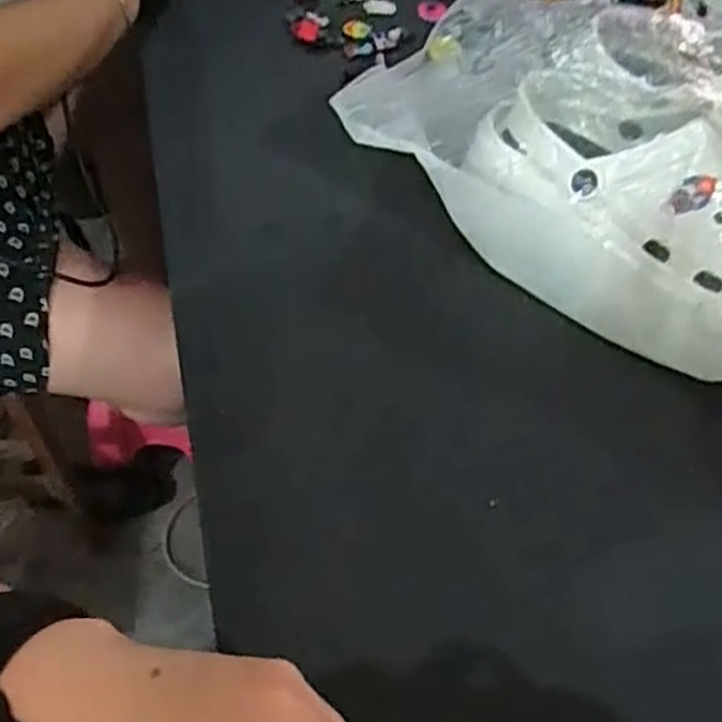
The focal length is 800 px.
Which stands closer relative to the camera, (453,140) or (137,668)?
(137,668)

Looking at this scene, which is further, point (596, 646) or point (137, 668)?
point (596, 646)

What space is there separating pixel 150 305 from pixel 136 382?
77 mm

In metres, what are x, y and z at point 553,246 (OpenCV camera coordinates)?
(0.123, -0.070, 0.559)

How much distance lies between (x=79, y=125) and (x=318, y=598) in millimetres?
804

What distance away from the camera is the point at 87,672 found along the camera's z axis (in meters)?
0.282

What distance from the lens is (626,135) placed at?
0.581 metres

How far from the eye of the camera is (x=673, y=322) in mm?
528

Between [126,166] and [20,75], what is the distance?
494 mm

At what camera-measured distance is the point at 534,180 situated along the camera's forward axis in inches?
21.62

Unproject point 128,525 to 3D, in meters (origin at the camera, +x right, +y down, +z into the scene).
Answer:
(-0.381, 0.268, 1.250)

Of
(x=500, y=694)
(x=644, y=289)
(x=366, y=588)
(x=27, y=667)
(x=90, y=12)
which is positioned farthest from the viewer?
(x=90, y=12)

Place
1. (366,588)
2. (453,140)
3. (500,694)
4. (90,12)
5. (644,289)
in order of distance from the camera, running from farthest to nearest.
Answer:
(90,12) > (453,140) > (644,289) > (366,588) > (500,694)

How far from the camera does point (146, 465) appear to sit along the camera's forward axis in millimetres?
1259

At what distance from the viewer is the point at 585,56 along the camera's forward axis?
1.896 feet

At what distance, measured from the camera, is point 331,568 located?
0.466 meters

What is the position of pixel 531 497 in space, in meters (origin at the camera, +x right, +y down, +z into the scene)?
(0.098, 0.082, 0.474)

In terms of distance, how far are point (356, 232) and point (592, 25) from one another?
0.204 metres

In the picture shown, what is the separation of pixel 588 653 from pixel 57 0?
2.099ft

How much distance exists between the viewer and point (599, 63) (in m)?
0.573

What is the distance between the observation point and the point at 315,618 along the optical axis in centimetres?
45.3

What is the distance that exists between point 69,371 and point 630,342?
1.642 feet

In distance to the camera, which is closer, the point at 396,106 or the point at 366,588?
the point at 366,588
